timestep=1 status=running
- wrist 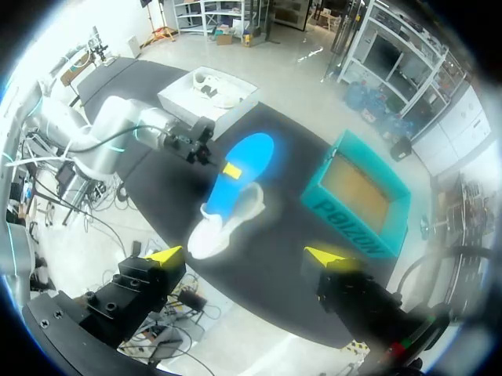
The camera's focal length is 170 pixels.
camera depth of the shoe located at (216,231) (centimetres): 42.1
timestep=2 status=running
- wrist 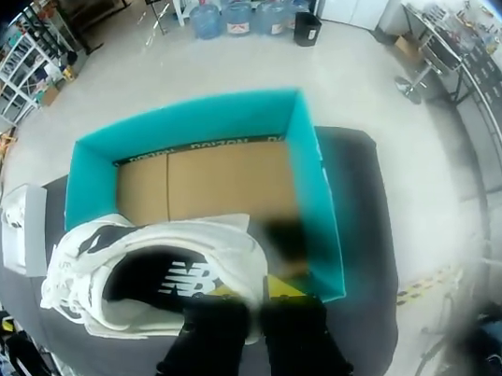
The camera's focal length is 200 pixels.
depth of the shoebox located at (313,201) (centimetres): 26.8
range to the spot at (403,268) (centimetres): 97.0
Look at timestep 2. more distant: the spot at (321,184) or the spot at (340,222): spot at (340,222)
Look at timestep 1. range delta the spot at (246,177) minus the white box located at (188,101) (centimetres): -31.4
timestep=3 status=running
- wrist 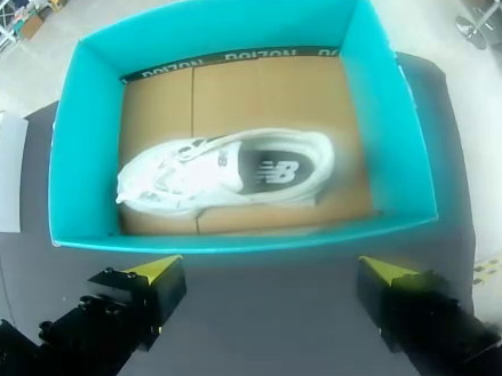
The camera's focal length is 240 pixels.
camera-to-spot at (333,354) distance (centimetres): 30.6
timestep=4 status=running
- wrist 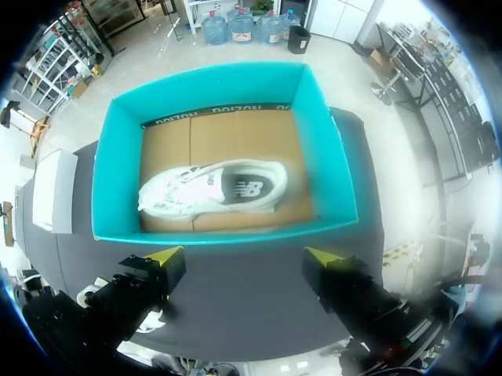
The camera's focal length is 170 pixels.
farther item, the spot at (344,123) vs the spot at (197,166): spot at (344,123)
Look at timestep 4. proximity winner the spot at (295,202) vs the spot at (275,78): spot at (275,78)
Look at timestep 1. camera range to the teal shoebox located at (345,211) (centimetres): 40.3
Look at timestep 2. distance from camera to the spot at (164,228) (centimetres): 11.0
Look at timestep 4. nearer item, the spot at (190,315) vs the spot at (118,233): spot at (118,233)
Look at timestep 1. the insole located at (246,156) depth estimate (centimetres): 37.3
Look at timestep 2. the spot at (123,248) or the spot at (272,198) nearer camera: spot at (123,248)
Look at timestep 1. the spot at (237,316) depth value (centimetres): 95.4
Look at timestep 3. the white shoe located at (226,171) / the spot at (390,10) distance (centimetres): 177.6
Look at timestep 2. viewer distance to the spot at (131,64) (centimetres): 156.8
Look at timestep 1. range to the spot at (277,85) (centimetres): 192.2
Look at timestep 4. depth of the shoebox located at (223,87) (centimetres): 28.2
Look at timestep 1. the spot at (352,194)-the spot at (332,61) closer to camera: spot at (352,194)
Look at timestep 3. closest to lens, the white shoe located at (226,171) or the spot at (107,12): white shoe located at (226,171)
